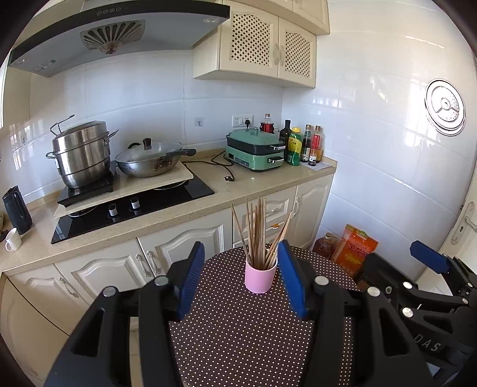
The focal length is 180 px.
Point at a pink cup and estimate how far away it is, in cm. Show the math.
Pixel: (259, 281)
Edges: (244, 276), (274, 276)
Span in pixels = 274 - 244 = 30 px
Actual span ≈ 7.6 cm
Depth = focal length × actual span / span in pixels = 180 × 7.6 / 30 = 45.6 cm
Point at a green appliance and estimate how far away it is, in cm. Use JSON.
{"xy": [252, 148], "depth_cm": 91.2}
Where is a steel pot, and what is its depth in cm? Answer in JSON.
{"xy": [153, 159], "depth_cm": 62.8}
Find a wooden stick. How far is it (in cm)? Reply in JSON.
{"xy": [249, 258], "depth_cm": 45.0}
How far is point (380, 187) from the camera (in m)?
0.865
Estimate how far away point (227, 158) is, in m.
1.093
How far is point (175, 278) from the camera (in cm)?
8.4
